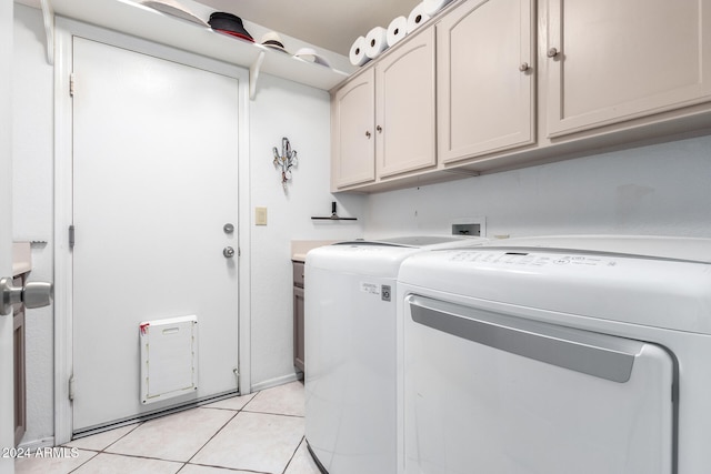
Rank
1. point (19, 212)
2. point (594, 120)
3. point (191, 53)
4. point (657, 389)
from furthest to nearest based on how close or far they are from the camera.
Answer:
point (191, 53) → point (19, 212) → point (594, 120) → point (657, 389)

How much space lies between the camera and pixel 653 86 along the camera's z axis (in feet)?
3.00

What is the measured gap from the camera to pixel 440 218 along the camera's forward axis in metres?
1.92

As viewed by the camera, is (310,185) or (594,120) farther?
(310,185)

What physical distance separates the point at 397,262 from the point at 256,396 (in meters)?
1.51

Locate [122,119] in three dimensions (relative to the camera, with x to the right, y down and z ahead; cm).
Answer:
(-120, -61, 163)

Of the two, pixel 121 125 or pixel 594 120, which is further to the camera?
pixel 121 125

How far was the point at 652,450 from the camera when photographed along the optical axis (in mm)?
454

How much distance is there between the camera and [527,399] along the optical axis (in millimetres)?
592

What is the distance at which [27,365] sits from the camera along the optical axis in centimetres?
142

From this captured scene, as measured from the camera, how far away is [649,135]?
108 cm

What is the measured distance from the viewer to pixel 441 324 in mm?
754

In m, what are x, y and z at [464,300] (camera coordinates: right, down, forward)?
(0.25, 0.14, 0.71)

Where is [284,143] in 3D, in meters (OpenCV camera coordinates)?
(-0.47, -0.62, 2.11)

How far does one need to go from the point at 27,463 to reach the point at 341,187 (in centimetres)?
203

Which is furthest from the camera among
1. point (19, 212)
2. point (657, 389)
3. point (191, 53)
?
point (191, 53)

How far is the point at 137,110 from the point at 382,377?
179 cm

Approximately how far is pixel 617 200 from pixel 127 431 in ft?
8.05

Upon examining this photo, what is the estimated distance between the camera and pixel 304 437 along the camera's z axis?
4.95 feet

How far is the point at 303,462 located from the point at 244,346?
2.65 ft

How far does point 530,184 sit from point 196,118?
1.83m

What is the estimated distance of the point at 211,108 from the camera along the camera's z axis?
1866 mm

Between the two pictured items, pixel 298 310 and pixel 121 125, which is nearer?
pixel 121 125
